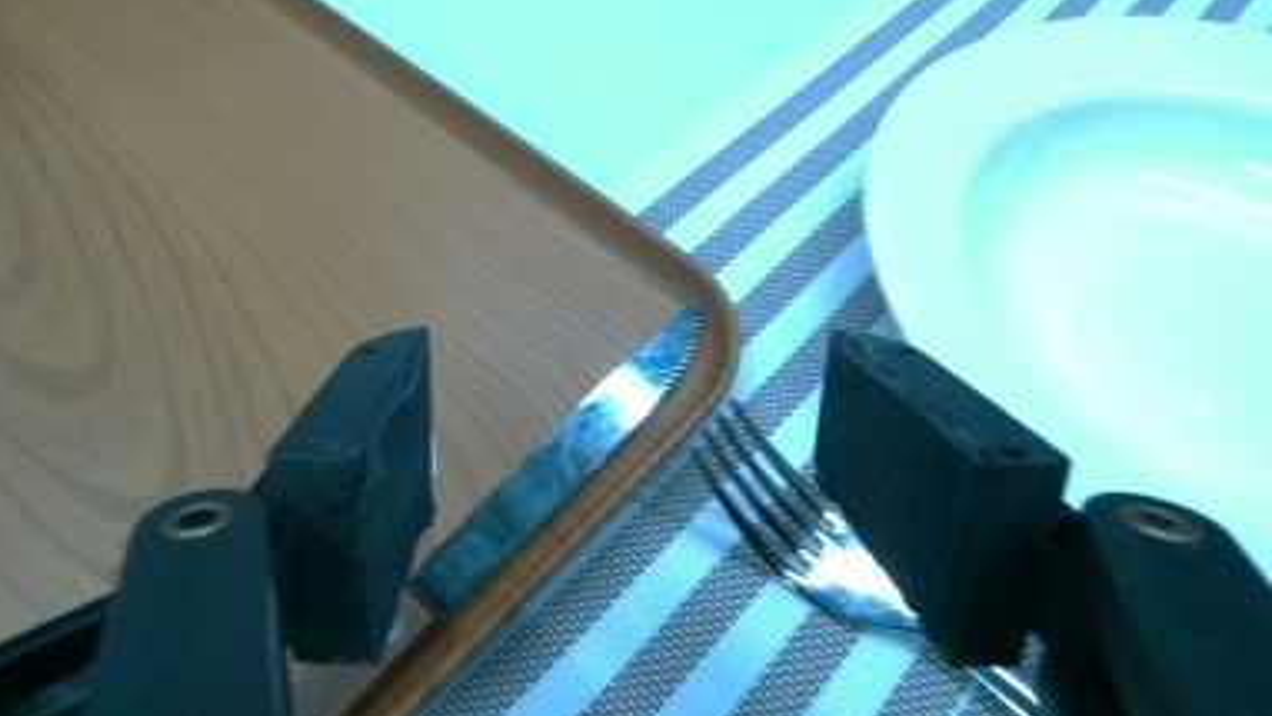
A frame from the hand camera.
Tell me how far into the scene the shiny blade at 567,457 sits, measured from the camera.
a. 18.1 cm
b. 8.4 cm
a. 18.1 cm
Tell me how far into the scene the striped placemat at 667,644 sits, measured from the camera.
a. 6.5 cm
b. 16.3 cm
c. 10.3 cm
b. 16.3 cm
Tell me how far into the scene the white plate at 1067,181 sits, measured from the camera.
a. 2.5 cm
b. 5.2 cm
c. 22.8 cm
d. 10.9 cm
c. 22.8 cm
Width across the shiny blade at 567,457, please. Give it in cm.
1.4 cm.
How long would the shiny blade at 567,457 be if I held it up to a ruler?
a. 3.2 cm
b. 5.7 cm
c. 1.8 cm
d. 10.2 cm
d. 10.2 cm
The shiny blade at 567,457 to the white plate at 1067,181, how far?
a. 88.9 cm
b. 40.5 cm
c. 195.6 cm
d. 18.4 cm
d. 18.4 cm
